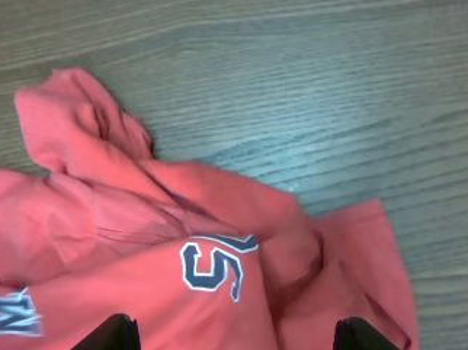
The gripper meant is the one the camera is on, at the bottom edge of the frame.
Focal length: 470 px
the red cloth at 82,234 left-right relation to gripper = left
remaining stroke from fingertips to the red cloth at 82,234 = 234 mm
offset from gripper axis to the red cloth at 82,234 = 118 mm left; 124 mm down
